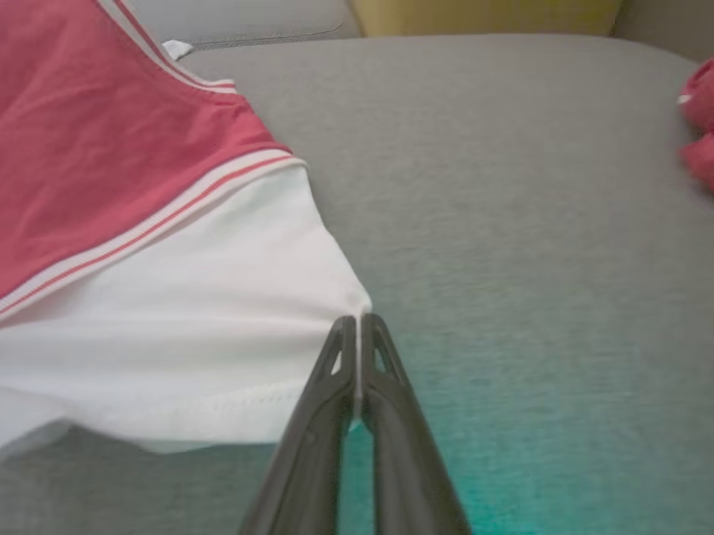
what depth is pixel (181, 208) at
approximately 14.2 cm

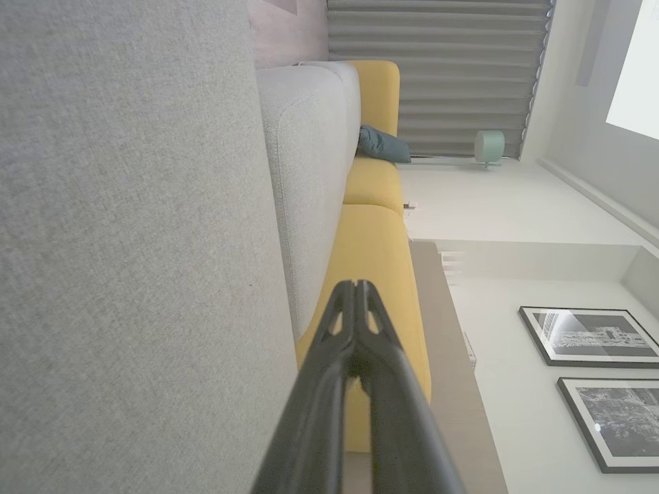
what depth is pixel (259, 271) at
approximately 35.5 cm

